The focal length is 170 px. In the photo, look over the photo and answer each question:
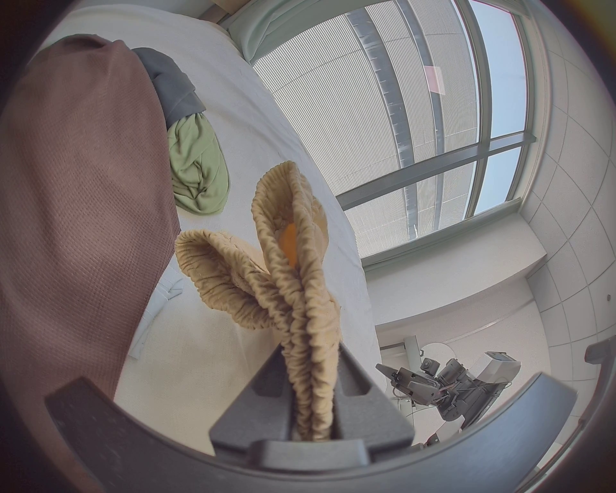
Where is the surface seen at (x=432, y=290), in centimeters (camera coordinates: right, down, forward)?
(148.9, 51.8, 167.8)

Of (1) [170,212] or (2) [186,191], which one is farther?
(2) [186,191]

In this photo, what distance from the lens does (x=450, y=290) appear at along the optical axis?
155.7 cm

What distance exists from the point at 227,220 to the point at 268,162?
0.810 feet

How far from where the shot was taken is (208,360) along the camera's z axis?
133mm

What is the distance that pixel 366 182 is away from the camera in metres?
1.442

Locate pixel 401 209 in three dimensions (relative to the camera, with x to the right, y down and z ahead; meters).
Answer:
(0.983, -0.398, 1.593)

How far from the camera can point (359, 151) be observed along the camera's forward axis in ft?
3.858

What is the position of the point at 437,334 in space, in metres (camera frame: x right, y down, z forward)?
(1.889, 1.284, 1.871)

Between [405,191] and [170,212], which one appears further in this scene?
[405,191]

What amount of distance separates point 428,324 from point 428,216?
1.576 m

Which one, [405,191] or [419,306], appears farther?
[419,306]

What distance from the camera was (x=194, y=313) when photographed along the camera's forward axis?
14.3cm

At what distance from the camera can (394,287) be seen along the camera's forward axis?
76.04 inches

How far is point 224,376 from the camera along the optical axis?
13.9 centimetres

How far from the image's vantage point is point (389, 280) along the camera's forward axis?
6.574ft

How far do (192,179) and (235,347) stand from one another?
7.93 inches

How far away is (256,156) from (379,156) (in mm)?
1251

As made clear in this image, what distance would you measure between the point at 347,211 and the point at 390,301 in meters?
1.242

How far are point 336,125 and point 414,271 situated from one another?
1859 mm

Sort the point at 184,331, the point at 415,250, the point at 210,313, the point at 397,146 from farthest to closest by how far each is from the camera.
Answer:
the point at 415,250, the point at 397,146, the point at 210,313, the point at 184,331

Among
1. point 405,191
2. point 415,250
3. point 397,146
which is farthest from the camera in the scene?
point 415,250

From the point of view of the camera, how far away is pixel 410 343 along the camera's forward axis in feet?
6.338
